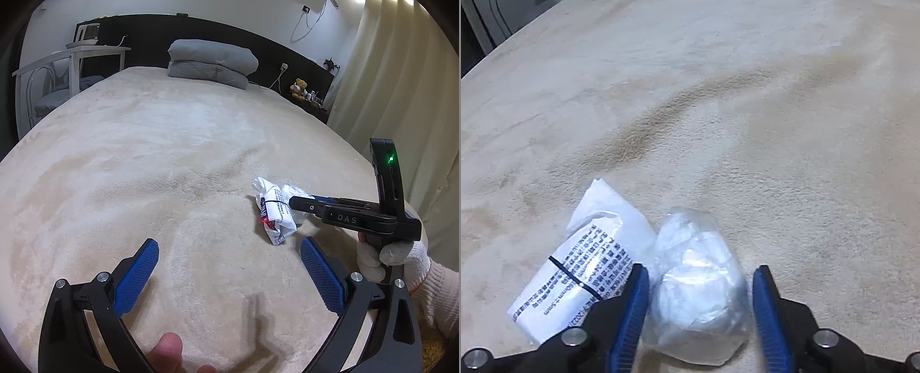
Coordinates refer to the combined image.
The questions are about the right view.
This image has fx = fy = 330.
(1) Need the farther of the surface at 504,201 and the white printed packet at pixel 582,269 from the camera.
Solution: The surface at 504,201.
(2) What's the depth to the surface at 506,124? Roughly is fine.
Solution: 11 inches.
(3) How far does the camera sit from the surface at 571,7? Roughly is fine.
Solution: 24 inches.
(4) If I'm looking through this camera, how far away is the surface at 502,195? Roughly is fine.
Solution: 8 inches.
(5) Ranking the surface at 585,48 and the surface at 878,295 by distance from the camera, which comes out farther?
Solution: The surface at 585,48.
(6) How far does the surface at 621,39 lie from the point of view of this shot? Roughly is fine.
Solution: 14 inches.
